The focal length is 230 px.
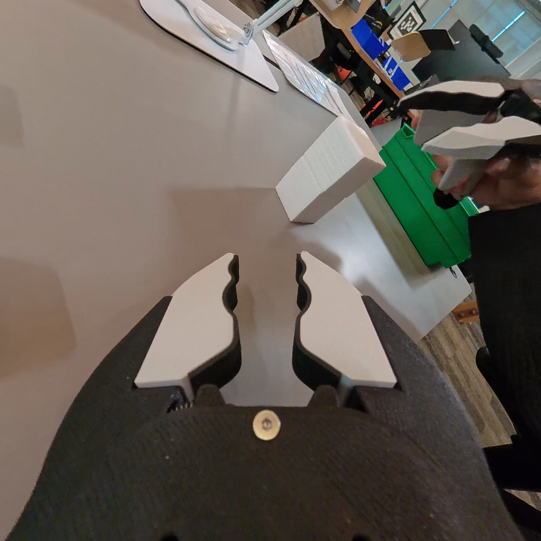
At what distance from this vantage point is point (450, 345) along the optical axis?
2.090 meters

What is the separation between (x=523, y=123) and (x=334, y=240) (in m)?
0.187

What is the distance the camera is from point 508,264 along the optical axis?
10.79 inches

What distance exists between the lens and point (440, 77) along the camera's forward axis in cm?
466.7

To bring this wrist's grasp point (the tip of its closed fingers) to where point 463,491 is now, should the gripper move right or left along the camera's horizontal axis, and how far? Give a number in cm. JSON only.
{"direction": "right", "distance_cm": 3.9}

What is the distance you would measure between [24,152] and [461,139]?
0.307m

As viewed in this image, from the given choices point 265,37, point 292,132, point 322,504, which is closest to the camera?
point 322,504

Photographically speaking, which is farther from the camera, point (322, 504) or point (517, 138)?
point (517, 138)

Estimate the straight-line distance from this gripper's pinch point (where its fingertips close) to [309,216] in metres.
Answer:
0.139

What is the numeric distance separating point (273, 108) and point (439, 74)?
6658 millimetres

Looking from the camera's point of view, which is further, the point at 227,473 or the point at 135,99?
the point at 135,99

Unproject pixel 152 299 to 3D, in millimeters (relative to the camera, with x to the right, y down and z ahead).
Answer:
(-73, 18, 141)

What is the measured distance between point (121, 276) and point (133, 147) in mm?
113

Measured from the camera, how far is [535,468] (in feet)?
0.939

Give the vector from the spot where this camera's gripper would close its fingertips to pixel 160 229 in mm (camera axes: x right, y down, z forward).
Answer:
(-78, -20, 20)

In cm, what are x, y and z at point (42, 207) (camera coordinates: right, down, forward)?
(-12.9, -3.6, 12.9)

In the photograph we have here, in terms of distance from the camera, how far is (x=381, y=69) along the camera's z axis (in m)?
2.066

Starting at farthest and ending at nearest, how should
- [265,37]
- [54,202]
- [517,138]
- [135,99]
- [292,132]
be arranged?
[265,37], [292,132], [135,99], [517,138], [54,202]

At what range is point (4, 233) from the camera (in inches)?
4.50

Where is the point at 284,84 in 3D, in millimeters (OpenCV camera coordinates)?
(28, -375, 458)

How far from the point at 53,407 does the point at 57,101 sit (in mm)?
198

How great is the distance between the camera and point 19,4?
0.178 m

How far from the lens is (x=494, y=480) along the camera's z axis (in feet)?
1.137

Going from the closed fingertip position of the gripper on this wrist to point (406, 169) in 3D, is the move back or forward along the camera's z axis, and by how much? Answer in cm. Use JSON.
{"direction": "forward", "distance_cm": 32.0}

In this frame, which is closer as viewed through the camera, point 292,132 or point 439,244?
point 292,132

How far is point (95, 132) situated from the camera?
16.8cm

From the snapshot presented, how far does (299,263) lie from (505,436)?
300.9 centimetres
